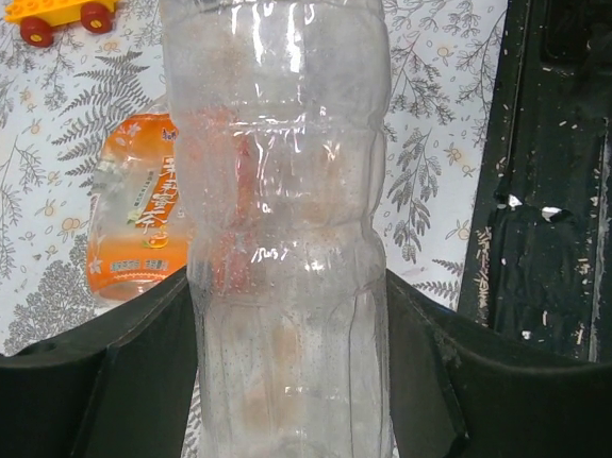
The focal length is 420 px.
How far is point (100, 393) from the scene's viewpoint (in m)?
0.068

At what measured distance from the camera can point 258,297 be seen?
4.02 inches

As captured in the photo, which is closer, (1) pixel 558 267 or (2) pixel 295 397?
(2) pixel 295 397

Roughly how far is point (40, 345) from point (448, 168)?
1.000 feet

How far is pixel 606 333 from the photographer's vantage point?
0.282 meters

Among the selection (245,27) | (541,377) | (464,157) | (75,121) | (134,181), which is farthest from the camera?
(75,121)

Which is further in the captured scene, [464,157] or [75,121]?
[75,121]

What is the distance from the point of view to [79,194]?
36.0 cm

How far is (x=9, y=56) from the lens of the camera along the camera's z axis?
41.3 cm

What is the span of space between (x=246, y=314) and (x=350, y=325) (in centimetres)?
2.6

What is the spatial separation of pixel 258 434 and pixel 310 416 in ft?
0.045

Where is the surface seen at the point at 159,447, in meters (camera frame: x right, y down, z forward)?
(-0.035, 0.052, 0.098)

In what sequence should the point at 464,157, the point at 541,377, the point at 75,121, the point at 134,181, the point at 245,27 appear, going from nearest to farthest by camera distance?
the point at 541,377 < the point at 245,27 < the point at 134,181 < the point at 464,157 < the point at 75,121

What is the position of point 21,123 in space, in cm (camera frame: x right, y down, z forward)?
(-27.3, -10.1, 38.8)

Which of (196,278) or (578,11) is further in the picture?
(578,11)

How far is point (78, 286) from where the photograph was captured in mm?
337

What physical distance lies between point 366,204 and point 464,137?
0.255 meters

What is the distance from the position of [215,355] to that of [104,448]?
0.037 meters

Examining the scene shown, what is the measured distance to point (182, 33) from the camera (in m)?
0.109

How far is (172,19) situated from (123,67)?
0.328m

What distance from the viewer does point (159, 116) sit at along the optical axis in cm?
30.5

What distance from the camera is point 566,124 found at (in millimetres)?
327

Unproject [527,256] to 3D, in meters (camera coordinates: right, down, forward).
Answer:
(0.161, 0.020, 0.307)
